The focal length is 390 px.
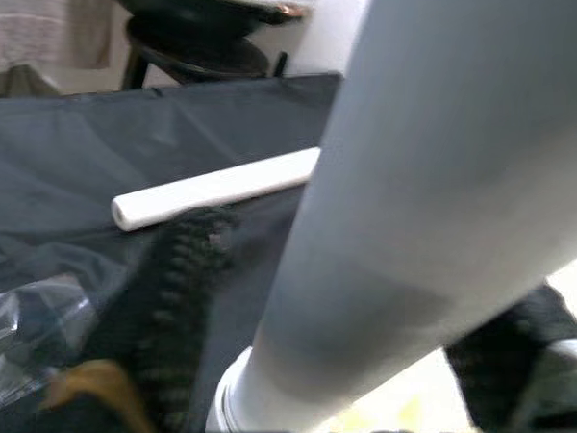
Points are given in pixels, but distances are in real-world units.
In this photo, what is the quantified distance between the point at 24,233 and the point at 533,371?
28.8 centimetres

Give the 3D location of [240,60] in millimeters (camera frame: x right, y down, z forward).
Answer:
(-92, -300, 735)

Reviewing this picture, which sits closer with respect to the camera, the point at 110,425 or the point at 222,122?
the point at 110,425

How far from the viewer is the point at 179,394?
0.068m

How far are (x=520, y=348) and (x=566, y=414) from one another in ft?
0.033

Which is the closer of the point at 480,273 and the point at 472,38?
the point at 472,38

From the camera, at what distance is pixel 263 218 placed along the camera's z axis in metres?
0.369

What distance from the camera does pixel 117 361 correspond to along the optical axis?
6.1 cm

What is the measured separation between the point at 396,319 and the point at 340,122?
0.118 ft

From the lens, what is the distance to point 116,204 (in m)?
0.282

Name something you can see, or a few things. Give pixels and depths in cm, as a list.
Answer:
- leg [406, 194]: 5.7 cm

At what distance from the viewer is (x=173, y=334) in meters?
0.064

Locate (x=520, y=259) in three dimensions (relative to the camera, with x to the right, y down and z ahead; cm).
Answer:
(3.6, 0.7, 6.1)

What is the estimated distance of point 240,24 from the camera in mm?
688

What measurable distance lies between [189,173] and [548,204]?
1.160 feet

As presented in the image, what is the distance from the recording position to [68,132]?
35.5 cm

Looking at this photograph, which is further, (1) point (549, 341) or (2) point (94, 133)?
(2) point (94, 133)

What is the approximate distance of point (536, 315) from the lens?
66 mm
